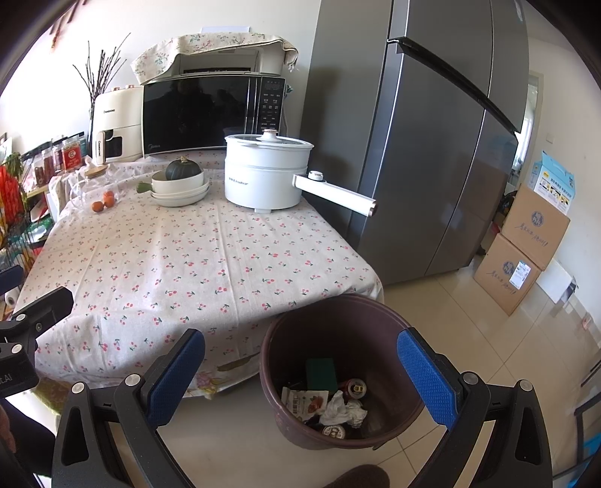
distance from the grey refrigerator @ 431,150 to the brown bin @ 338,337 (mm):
548
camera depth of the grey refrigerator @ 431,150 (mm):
510
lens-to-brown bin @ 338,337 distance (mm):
451
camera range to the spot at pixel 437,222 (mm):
706
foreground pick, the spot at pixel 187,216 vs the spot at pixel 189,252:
spot at pixel 189,252
